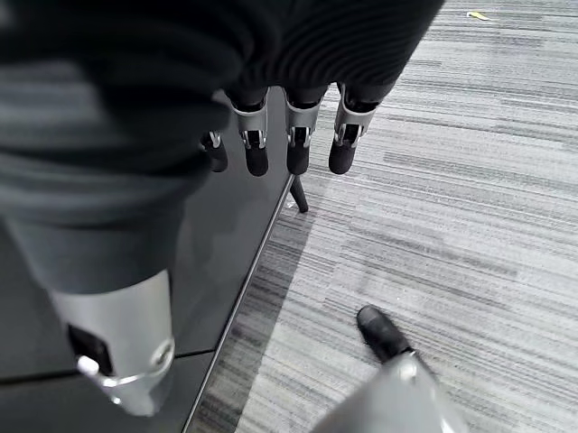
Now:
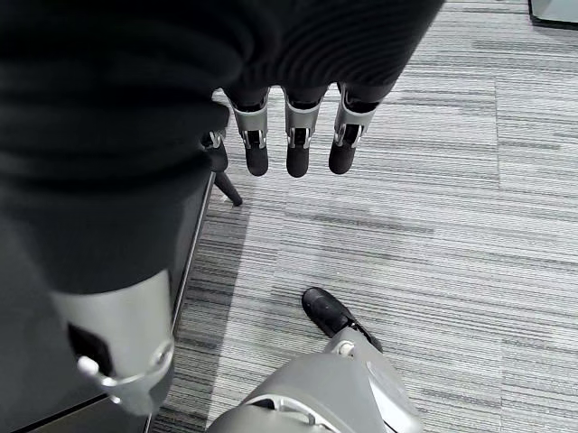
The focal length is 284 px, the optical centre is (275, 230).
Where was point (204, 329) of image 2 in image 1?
[253, 325]
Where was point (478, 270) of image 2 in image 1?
[564, 326]
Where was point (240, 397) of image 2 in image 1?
[277, 401]
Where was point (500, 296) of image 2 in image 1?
out of view
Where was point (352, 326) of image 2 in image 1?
[411, 355]
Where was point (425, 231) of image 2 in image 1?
[507, 272]
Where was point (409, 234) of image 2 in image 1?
[487, 273]
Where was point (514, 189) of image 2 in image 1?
out of view
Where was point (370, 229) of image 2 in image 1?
[442, 259]
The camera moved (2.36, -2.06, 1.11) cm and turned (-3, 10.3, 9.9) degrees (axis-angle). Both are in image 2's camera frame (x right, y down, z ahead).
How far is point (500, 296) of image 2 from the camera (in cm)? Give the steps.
Match in image 1: out of view, so can't triangulate
Depth ≈ 54.7 cm
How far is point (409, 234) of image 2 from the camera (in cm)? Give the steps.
Match in image 1: (487, 273)
Lens distortion: small
With the camera's turn undone = (487, 273) rotated by (3, -10.3, -9.9) degrees = (418, 225)
Parallax in x = 418 - 409 = 9 px, too small to triangulate
Depth ≈ 60.2 cm
